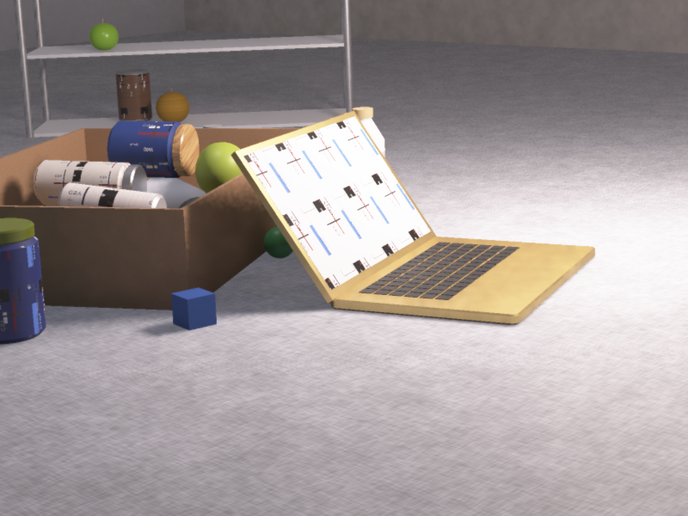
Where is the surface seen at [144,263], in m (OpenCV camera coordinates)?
(-0.231, 0.006, 1.645)

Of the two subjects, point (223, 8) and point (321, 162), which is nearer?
point (321, 162)

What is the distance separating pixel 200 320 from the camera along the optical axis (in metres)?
1.573

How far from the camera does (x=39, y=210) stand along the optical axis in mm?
1662

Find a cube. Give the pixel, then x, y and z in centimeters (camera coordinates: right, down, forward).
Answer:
(193,309), at (-16.5, 5.6, 156.5)

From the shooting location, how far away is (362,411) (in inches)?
50.94

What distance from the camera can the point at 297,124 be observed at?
3.026 metres

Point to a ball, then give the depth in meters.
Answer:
(277, 244), 1.854 meters

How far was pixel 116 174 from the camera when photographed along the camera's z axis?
197.0 centimetres

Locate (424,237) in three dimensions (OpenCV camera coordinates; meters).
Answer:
(0.107, -0.027, 1.888)

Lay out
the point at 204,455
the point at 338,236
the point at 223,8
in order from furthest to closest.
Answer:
the point at 223,8 > the point at 338,236 > the point at 204,455

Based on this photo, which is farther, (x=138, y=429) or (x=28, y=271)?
(x=28, y=271)

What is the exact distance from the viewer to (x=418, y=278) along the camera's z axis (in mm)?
1700

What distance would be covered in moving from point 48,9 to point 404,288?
12.612 ft

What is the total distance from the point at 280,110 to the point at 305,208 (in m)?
1.622

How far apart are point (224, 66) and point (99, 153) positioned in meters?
2.039

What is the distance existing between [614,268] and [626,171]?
0.660m

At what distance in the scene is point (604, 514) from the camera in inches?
41.62

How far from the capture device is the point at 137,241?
1.640 metres
